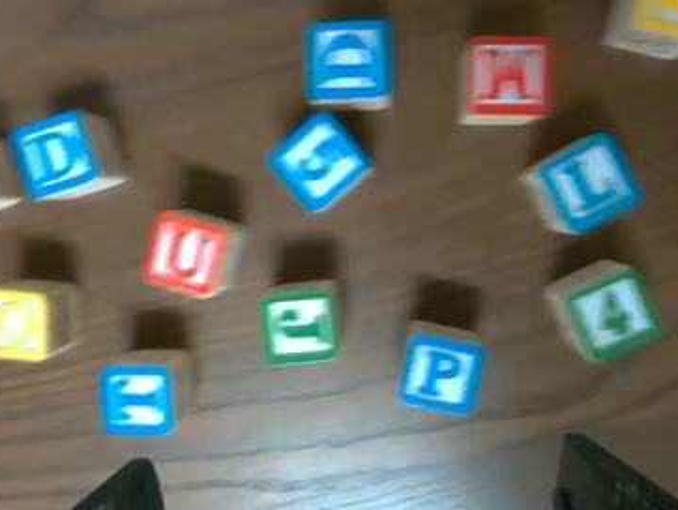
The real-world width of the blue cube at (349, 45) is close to 3 cm.
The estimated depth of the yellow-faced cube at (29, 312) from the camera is 26 cm.
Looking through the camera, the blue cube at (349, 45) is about 24 cm away.
